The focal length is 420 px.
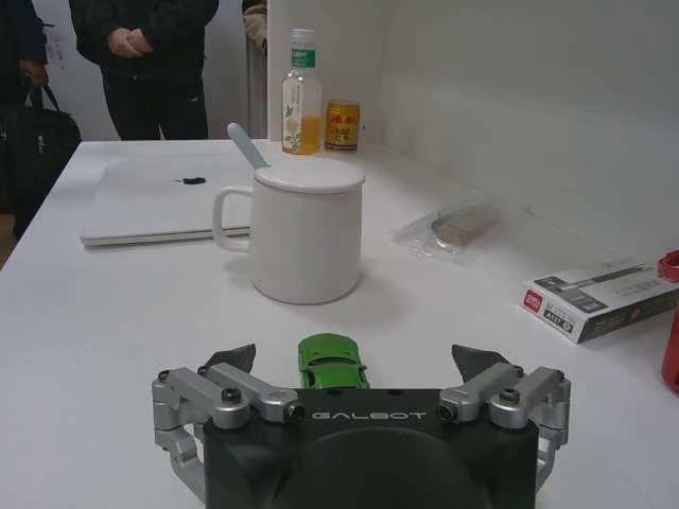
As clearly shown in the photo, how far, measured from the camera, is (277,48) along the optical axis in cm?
77.5

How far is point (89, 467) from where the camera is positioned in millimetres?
191

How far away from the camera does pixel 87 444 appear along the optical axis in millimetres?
201

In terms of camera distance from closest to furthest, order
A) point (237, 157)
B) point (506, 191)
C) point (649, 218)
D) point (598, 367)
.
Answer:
point (598, 367) → point (649, 218) → point (506, 191) → point (237, 157)

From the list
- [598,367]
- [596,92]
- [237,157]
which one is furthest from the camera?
[237,157]

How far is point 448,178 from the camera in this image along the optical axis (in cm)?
68.7

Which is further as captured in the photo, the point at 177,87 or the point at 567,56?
the point at 177,87

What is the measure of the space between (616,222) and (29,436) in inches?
20.97

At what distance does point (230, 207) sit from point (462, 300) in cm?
27.3

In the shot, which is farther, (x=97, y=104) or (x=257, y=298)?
(x=97, y=104)

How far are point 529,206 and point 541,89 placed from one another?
147 millimetres

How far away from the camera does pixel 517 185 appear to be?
0.572m

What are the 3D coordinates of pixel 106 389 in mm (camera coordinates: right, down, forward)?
(-129, 75, 233)

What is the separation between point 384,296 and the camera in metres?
0.345

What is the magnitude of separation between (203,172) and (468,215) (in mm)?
355

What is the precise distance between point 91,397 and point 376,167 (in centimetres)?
58.8

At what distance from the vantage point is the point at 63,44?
6.238 ft

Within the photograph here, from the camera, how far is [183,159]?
616 mm

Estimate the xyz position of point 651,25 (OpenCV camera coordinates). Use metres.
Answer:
(0.303, -0.222, 0.396)

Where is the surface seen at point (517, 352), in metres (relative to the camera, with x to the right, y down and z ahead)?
(0.128, 0.067, 0.291)

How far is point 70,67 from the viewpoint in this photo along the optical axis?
194.6cm

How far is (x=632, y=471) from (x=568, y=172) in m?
0.378

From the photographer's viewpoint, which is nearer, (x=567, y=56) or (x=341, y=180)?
(x=341, y=180)
